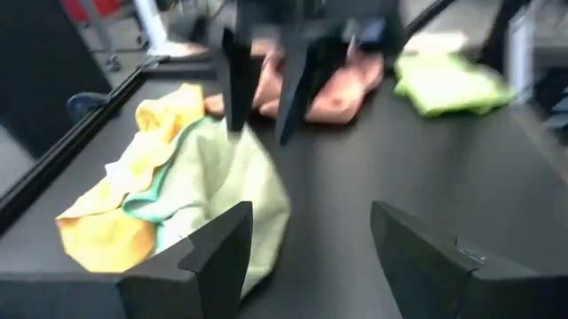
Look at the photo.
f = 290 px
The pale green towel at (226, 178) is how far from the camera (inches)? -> approx. 12.6 in
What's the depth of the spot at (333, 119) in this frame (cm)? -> approx. 45.3 cm
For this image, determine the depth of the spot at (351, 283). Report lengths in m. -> approx. 0.276 m
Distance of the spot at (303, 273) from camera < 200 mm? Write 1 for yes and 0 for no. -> 0
